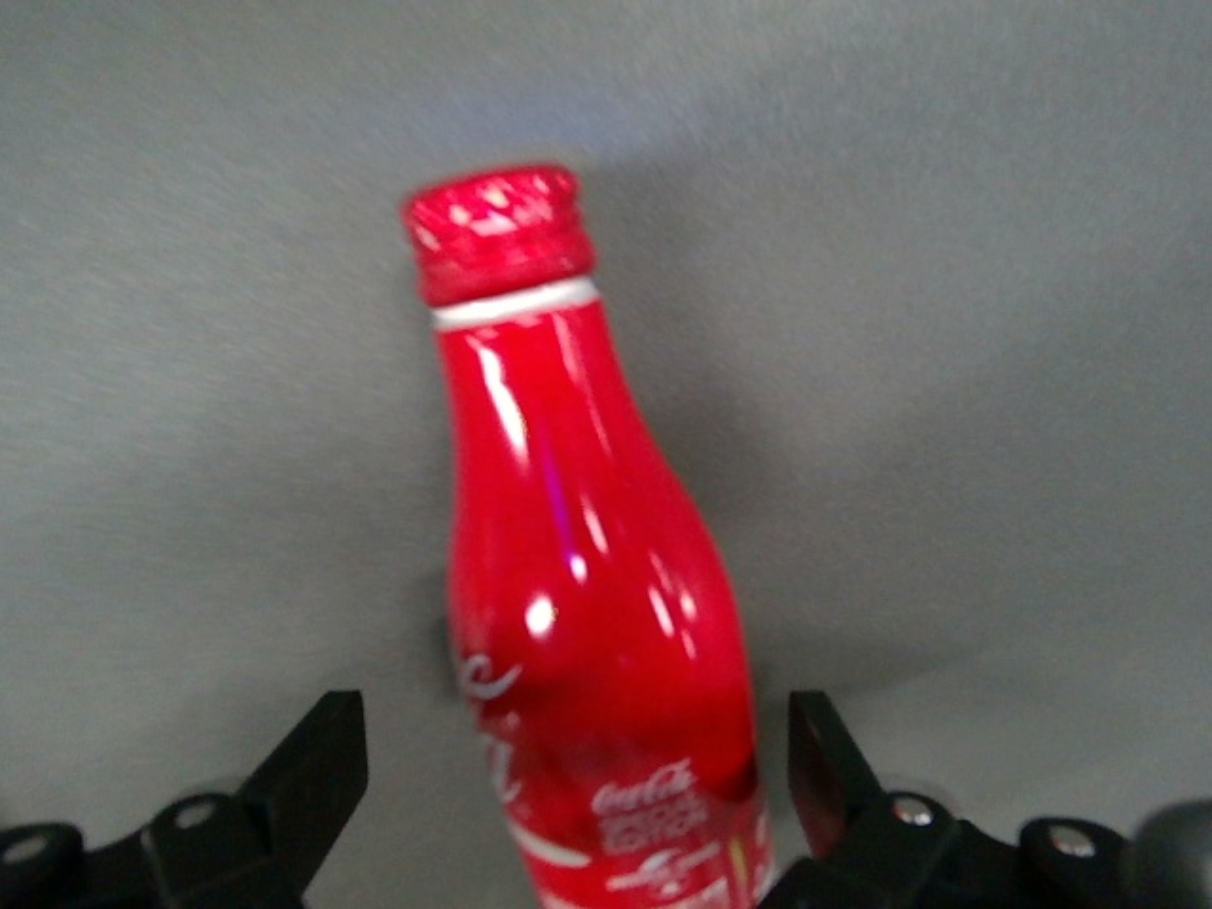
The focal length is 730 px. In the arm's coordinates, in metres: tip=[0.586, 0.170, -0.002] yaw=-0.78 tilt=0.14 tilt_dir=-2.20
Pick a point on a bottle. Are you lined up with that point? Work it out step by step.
Bottle: pixel (599, 648)
Where the gripper would land: (568, 706)
Error right in the image ≈ 0.007 m
Error up in the image ≈ 0.028 m
Image right, in the arm's axes = (cos(yaw), sin(yaw)) = (cos(-0.78), sin(-0.78)) = (0.711, -0.703)
Image up, in the arm's axes = (-sin(yaw), cos(yaw)) = (0.703, 0.711)
Move = error right * image right + error up * image up = 0.007 * (0.711, -0.703) + 0.028 * (0.703, 0.711) = (0.025, 0.015) m
Target = tip + move = (0.586, 0.170) + (0.025, 0.015) = (0.611, 0.185) m
Length of the move = sqrt(0.025^2 + 0.015^2) = 0.029 m
Lined up (within 0.02 m)? 0.029 >= 0.02, so no
